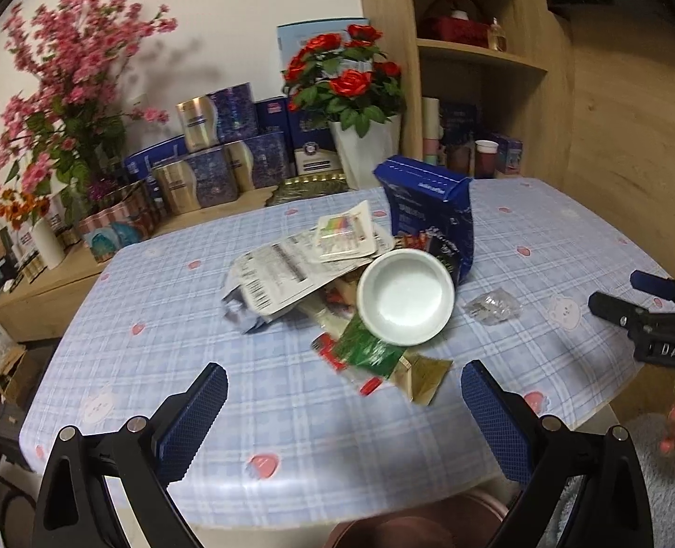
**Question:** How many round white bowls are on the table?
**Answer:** There is one round white bowl on the table.

**Question:** For this image, is the camera closer to the tipped paper cup near 405,297 or not, when compared with the gold wrapper near 426,377? Return a boolean.
**Answer:** false

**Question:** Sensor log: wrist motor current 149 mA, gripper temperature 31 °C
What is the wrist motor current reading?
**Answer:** The wrist motor current is 149 mA.

**Question:** How far do you reckon the worktop near 166,307 is from the green wrapper near 367,349? Don't use digits.
**Answer:** thirty-two centimetres

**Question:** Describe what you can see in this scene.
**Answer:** A table with a light blue checked cover holds a small pile of wrappers, packaging and a white bowl. Behind it are boxes, artificial flowers and a wooden shelf unit. Black gripper jaws reach in from the bottom of the view.

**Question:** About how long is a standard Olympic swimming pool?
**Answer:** 50 metres

**Question:** How far off is the upright blue carton near 431,213 from whoever took this picture? Don't use digits.
**Answer:** thirty-one centimetres

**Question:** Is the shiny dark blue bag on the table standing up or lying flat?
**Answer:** The dark blue bag is standing upright.

